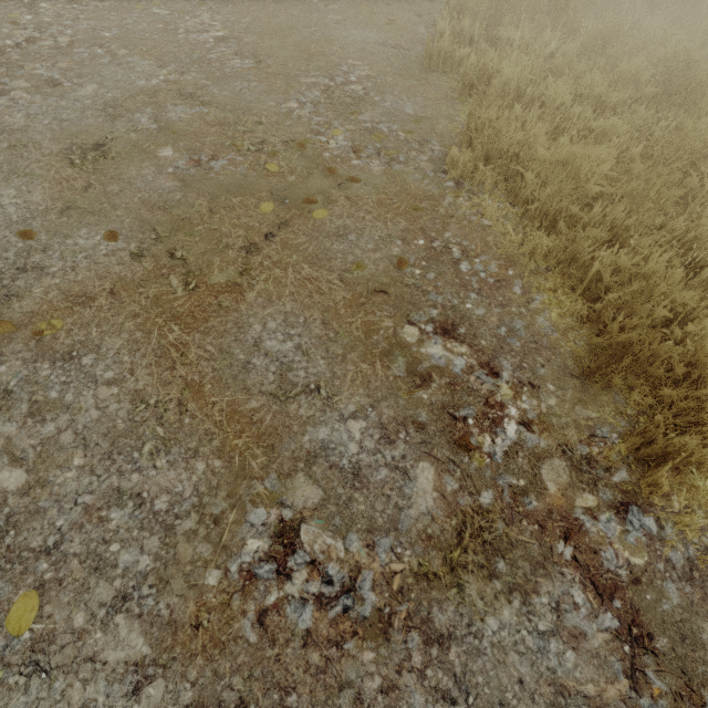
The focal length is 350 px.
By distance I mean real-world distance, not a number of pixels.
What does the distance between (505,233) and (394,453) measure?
225 cm

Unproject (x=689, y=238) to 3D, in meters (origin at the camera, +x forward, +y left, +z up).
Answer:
(2.82, -2.67, 0.92)

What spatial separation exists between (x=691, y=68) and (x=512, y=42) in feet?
7.45

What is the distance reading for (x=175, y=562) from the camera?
1.60m

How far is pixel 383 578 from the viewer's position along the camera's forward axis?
1.65 meters

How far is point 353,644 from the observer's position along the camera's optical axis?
1.51 m

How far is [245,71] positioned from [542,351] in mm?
4654

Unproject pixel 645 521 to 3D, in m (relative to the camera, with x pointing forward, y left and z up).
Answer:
(1.91, -1.57, -0.90)

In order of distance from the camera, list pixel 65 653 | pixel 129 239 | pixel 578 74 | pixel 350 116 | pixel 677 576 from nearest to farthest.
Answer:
pixel 65 653, pixel 677 576, pixel 129 239, pixel 350 116, pixel 578 74

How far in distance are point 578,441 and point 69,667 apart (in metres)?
2.65

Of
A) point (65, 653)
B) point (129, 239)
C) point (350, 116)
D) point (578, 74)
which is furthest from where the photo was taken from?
point (578, 74)

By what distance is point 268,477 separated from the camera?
1.83 metres

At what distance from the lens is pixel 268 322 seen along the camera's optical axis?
235cm

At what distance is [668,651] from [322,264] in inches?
112

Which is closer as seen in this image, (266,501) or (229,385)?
(266,501)

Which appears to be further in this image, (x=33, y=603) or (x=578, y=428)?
(x=578, y=428)

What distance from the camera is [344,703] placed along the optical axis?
1410mm

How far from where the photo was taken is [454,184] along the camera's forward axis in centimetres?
344

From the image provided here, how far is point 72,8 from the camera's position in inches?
187

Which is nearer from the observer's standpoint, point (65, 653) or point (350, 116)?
point (65, 653)

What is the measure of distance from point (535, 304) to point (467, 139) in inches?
84.1

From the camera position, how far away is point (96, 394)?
1976 millimetres

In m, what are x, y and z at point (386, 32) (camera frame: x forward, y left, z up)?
(5.45, -0.50, 4.95)
